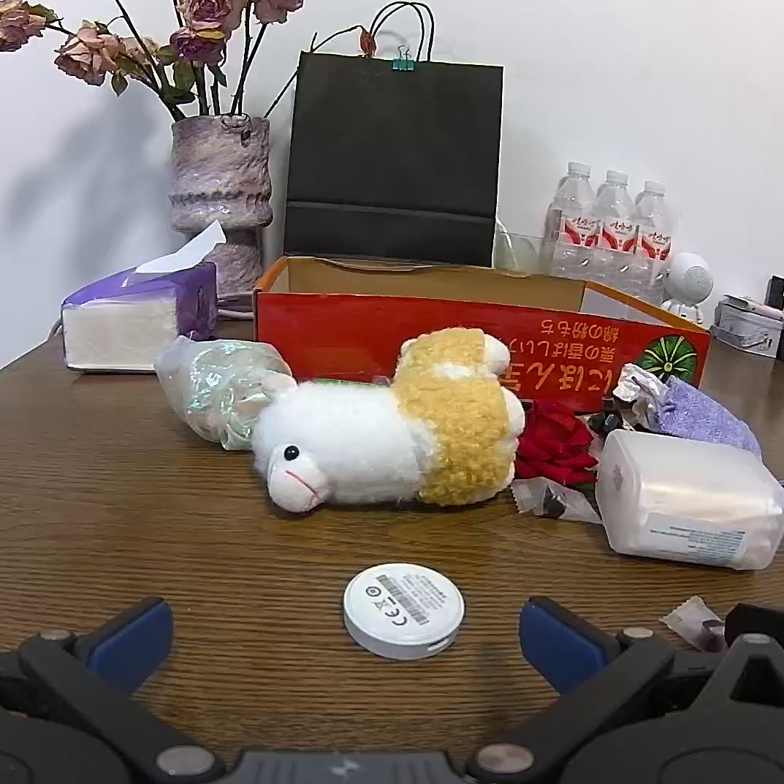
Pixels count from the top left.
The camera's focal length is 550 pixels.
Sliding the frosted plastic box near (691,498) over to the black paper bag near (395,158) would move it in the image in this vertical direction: up.
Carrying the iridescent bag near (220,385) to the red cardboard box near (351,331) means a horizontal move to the right in the frame.
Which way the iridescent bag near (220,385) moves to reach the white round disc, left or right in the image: right.
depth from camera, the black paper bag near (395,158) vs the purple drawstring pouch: farther
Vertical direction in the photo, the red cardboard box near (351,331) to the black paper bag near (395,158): up.
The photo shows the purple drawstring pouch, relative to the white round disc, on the right.
